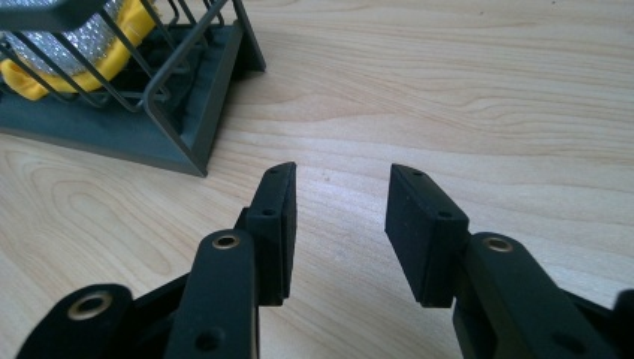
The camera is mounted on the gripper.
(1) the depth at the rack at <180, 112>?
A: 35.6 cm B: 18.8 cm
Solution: B
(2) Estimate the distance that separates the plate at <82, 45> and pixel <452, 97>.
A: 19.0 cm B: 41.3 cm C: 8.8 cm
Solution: A
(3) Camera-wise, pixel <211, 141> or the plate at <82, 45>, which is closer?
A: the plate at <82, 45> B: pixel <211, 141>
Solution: A
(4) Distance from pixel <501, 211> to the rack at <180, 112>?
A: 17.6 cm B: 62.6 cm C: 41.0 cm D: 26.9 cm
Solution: A
